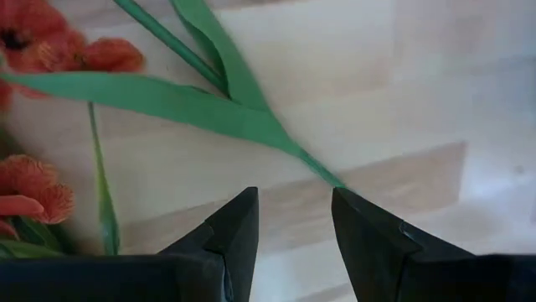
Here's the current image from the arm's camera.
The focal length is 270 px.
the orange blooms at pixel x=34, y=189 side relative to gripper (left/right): Left
